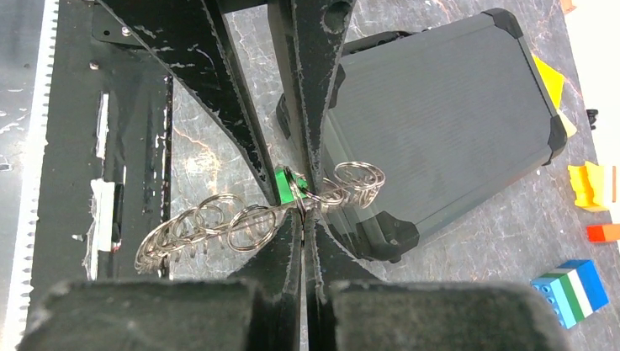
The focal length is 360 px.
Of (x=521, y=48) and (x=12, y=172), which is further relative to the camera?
(x=521, y=48)

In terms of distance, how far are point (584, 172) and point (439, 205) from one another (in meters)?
0.374

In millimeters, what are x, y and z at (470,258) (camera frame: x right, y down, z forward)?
(221, 115, 500)

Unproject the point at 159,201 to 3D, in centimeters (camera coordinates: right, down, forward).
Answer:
(-16.0, 2.8, 38.4)

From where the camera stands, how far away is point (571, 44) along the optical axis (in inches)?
27.72

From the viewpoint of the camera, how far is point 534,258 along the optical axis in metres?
0.539

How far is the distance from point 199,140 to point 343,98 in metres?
0.171

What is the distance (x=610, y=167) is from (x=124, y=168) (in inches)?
28.15

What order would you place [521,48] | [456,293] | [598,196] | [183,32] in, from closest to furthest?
[456,293] < [183,32] < [521,48] < [598,196]

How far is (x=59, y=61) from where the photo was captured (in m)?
0.377

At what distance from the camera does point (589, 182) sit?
58.1 centimetres

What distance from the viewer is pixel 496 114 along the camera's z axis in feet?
1.422

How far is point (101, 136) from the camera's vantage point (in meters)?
0.375

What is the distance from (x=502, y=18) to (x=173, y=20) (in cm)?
49.6

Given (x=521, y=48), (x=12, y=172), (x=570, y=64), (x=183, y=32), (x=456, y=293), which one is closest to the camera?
(x=456, y=293)

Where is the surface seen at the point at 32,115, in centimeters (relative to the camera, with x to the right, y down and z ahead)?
(-27.8, -6.0, 35.9)

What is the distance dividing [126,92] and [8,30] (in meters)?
0.126

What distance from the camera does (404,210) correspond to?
36.4 centimetres

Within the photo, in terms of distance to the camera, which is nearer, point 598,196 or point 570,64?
point 598,196

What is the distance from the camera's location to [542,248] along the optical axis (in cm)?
54.8

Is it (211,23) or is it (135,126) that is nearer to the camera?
(211,23)

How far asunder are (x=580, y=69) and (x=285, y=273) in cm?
83.5

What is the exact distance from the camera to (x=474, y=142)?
0.415 metres
